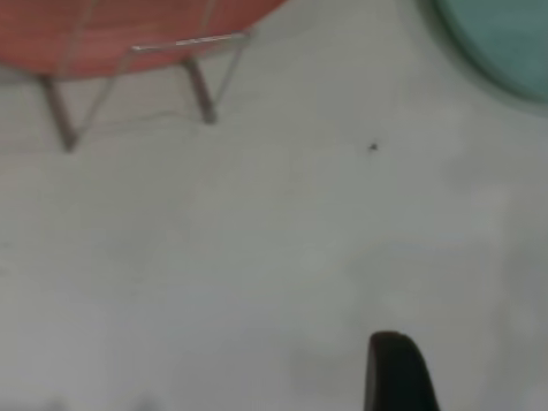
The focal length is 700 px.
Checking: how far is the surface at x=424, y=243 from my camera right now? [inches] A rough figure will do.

18

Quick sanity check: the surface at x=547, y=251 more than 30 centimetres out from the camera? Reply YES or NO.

YES

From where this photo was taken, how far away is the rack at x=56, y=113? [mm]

388

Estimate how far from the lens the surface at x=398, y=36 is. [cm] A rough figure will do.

49

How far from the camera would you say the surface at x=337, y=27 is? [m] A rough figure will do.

0.48

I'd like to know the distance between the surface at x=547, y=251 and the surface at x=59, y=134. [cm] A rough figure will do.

33

